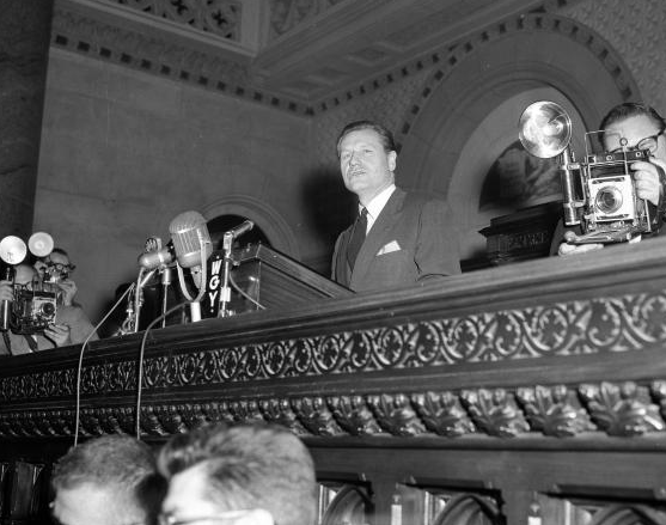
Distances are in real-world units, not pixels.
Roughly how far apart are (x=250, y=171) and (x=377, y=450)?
9.06 meters

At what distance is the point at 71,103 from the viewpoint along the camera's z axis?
9.89 metres

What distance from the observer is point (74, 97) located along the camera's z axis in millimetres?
9927

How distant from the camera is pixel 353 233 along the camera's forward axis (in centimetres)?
363

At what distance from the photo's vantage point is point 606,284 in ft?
5.36

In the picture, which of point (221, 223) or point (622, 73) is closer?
point (622, 73)

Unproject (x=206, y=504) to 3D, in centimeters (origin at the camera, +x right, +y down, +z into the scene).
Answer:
(-19, 36, 142)

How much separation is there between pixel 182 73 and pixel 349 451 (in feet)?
29.3

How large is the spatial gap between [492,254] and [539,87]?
2689 millimetres

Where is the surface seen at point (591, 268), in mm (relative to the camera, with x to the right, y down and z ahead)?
(454, 11, 1651)

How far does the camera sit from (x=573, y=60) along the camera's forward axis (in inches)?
328

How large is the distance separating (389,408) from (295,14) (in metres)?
8.86

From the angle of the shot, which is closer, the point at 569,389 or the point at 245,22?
the point at 569,389

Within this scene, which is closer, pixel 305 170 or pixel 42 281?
pixel 42 281

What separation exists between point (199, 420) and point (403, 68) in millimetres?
8034

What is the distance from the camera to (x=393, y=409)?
202 cm

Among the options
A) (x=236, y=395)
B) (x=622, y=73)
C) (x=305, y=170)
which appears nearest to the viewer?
(x=236, y=395)

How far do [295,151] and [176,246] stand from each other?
854 centimetres

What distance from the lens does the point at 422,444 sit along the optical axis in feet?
6.64

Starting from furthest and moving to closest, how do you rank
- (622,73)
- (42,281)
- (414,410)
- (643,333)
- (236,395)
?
(622,73) → (42,281) → (236,395) → (414,410) → (643,333)

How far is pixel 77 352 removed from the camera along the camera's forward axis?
3203 mm

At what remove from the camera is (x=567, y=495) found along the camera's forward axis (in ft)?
5.82

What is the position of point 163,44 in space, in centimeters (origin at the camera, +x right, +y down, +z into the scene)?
(-187, -240, 1040)
